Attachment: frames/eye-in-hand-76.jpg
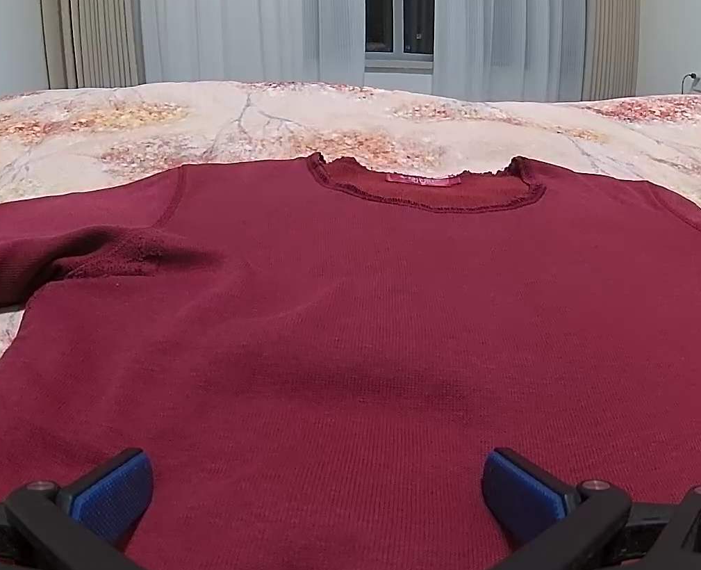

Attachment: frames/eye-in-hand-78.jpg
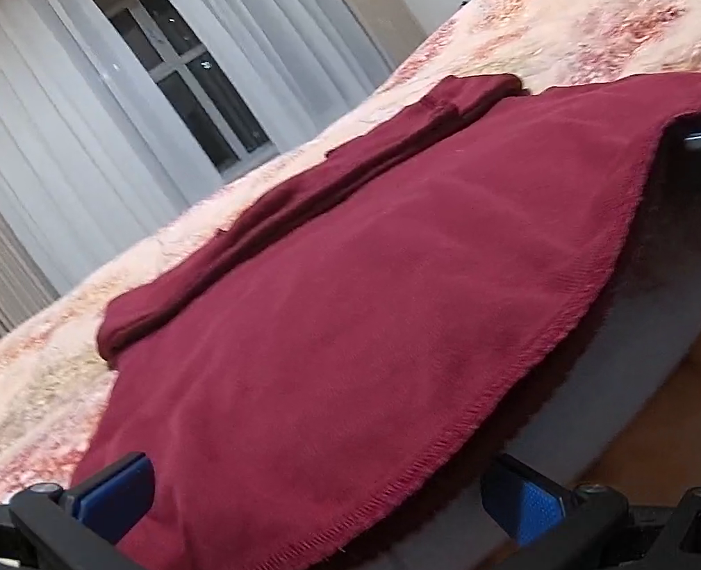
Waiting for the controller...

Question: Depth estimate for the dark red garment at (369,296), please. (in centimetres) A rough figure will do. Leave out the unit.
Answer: 19

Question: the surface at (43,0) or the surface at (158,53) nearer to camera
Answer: surface at (43,0)

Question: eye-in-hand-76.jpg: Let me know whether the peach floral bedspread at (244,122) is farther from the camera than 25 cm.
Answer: yep

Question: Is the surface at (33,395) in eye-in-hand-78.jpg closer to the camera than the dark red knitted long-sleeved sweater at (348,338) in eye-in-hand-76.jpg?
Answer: nope

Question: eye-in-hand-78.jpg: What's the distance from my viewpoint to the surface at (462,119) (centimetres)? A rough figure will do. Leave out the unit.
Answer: 43

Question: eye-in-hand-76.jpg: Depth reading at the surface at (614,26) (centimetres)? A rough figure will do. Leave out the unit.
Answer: 236

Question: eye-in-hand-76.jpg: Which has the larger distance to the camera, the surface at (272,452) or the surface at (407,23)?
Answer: surface at (407,23)

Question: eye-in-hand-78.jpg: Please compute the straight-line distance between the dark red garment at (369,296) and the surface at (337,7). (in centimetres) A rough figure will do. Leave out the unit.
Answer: 316

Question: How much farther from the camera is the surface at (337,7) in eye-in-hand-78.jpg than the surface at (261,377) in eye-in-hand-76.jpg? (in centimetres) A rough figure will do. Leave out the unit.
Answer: 268

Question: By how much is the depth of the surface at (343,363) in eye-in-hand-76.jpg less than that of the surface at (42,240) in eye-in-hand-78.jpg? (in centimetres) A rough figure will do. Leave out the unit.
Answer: 232

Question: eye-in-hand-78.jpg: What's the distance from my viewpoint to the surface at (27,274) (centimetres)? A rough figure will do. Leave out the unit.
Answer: 244

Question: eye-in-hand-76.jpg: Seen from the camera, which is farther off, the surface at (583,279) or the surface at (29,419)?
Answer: surface at (583,279)

